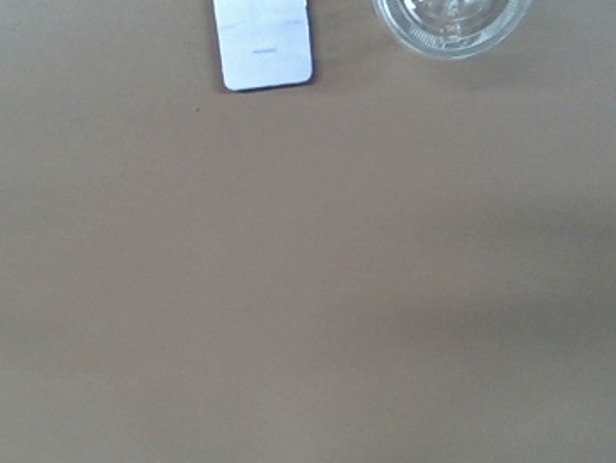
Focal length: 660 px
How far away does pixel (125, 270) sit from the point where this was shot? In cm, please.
Around 61.0cm.

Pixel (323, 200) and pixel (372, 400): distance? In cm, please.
Around 20.7cm.

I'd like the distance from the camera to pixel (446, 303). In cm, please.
Around 62.8cm.

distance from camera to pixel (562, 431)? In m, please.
Around 0.667m.

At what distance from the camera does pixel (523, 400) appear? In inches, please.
Around 25.9in.

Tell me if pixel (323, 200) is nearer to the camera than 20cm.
Nope.

